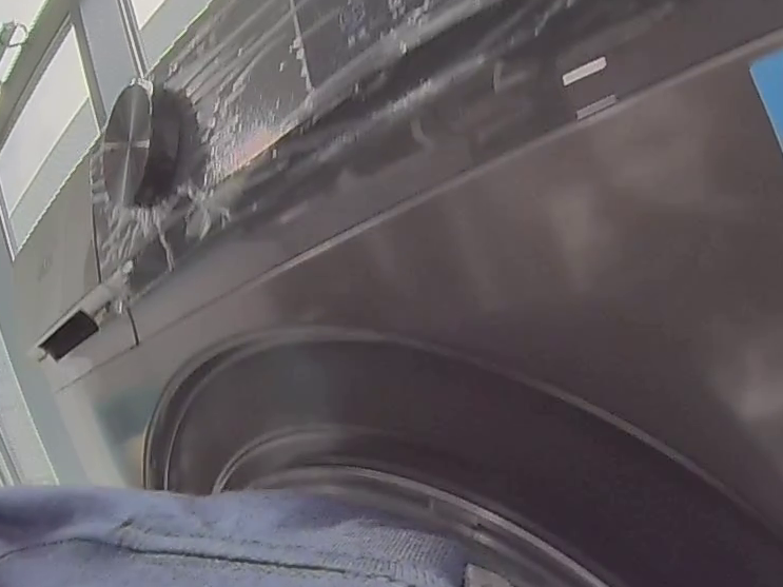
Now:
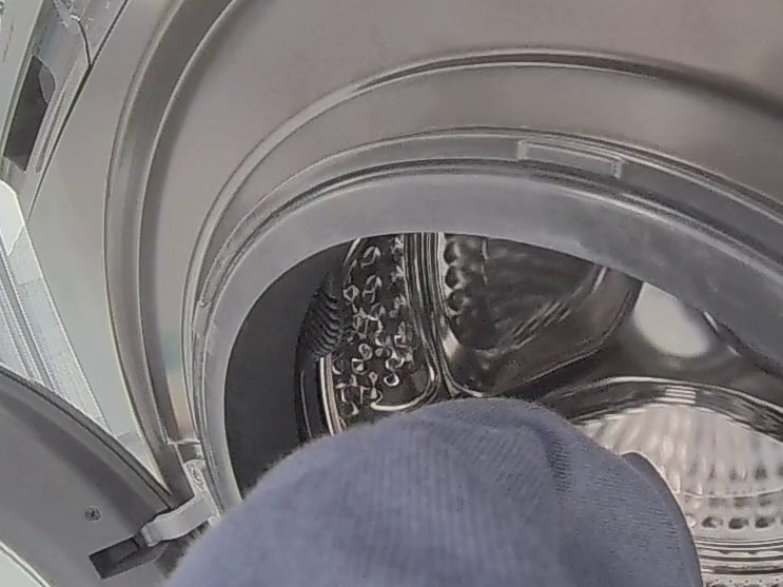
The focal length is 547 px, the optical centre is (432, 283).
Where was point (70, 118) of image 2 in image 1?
[112, 361]
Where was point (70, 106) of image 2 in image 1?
[114, 355]
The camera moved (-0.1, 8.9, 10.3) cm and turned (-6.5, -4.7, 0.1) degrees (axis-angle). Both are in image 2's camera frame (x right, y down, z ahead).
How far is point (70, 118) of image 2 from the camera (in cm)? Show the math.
Same point in image 1: (112, 361)
Lens distortion: too large to triangulate
Depth by eye ≈ 22.1 cm
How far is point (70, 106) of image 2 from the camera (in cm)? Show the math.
Same point in image 1: (114, 355)
Lens distortion: too large to triangulate
Depth by eye ≈ 21.6 cm
